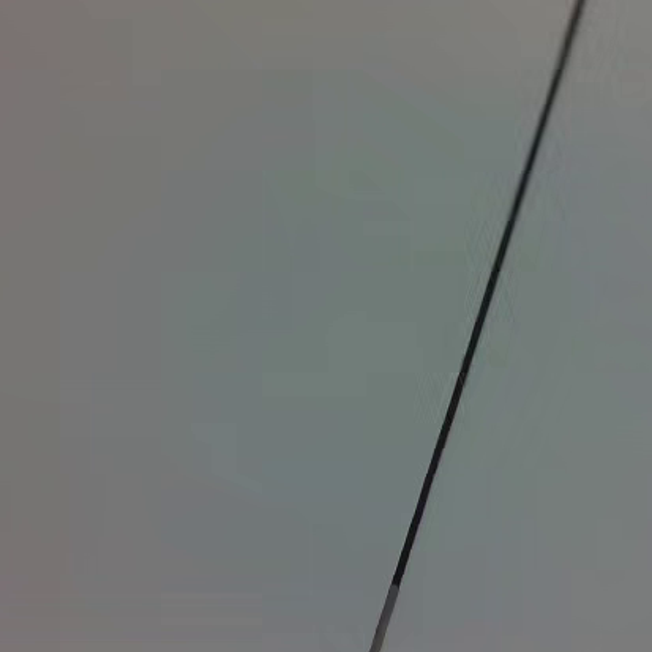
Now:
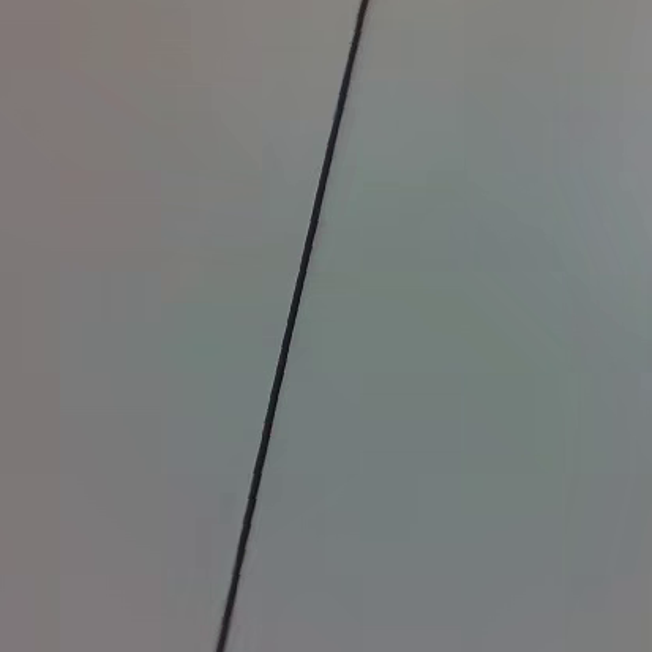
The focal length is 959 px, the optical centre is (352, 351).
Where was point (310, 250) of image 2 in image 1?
[563, 54]
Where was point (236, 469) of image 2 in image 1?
[472, 283]
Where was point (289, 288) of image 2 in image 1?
[538, 95]
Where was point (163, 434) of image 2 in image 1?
[400, 244]
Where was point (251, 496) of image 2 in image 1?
[487, 311]
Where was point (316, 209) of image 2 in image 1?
[572, 9]
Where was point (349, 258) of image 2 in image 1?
[606, 63]
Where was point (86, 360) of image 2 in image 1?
[327, 166]
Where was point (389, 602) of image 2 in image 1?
[626, 428]
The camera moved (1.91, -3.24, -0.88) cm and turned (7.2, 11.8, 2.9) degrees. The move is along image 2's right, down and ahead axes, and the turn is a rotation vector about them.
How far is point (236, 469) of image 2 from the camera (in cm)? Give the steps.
Same point in image 1: (472, 283)
Lens distortion: small
With the camera's turn undone = (472, 283) rotated by (-7.2, -11.8, -2.9) degrees = (273, 403)
Disparity in y = 403 - 469 = -66 px
Pixels from centre = 403 - 351 = 52 px
Depth = (focal length · move down - pixels from centre · move ahead) / disparity = (959 · (-3.24) - 52 · (-0.88)) / (-66) = (-3107.16 - (-45.76)) / (-66) = -3061.4 / (-66) = 46.4 cm
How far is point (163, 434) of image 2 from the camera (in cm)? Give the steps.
Same point in image 1: (400, 244)
Lens distortion: small
With the camera's turn undone = (400, 244) rotated by (-7.2, -11.8, -2.9) degrees = (199, 368)
Disparity in y = 368 - 434 = -66 px
Pixels from centre = 368 - 351 = 17 px
Depth = (focal length · move down - pixels from centre · move ahead) / disparity = (959 · (-3.24) - 17 · (-0.88)) / (-66) = (-3107.16 - (-14.96)) / (-66) = -3092.2 / (-66) = 46.9 cm
